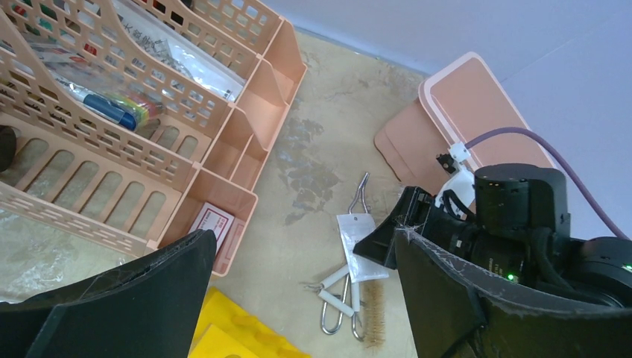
**Project the fingertip-to-bristle brush located at (373, 324) vector onto the approach axis: how long is it?**
6 cm.

**Sideways move to line up with the bristle brush located at (373, 324), please.**
Right: 8 cm.

